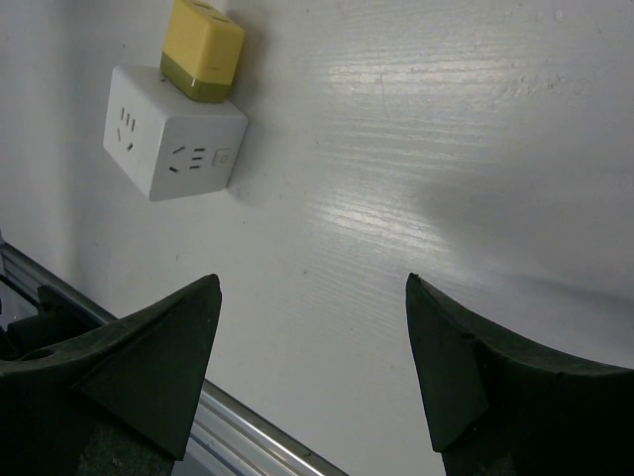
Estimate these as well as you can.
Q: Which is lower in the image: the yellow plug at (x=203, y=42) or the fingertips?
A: In the image, the fingertips appear lower than the yellow plug at (x=203, y=42).
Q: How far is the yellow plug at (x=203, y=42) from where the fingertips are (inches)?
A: 5.9 inches from the fingertips.
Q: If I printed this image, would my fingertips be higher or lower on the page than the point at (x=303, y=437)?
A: The fingertips are higher in the image.
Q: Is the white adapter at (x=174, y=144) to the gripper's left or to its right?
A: Left.
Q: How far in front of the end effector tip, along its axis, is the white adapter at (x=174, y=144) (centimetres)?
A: It's 9.8 centimetres.
